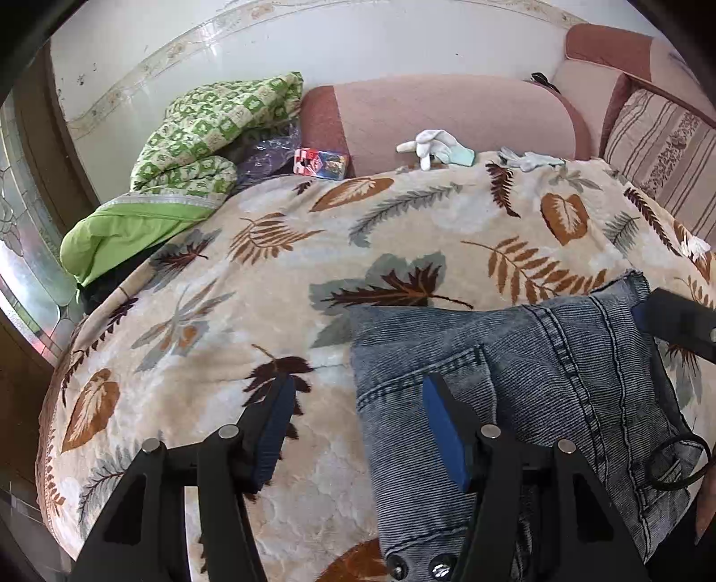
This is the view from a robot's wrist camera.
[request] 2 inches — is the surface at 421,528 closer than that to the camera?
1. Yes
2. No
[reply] 2. No
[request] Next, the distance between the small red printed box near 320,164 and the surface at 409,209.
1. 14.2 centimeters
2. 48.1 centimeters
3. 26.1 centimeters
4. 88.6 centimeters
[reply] 3. 26.1 centimeters
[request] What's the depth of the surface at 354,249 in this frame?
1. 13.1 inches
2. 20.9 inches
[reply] 1. 13.1 inches
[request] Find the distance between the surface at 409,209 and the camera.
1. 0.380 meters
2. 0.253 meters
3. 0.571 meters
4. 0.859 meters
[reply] 1. 0.380 meters
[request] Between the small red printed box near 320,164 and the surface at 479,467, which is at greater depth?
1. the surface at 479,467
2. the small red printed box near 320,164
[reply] 2. the small red printed box near 320,164
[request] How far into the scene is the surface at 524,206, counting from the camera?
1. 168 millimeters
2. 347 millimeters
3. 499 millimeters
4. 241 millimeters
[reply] 2. 347 millimeters
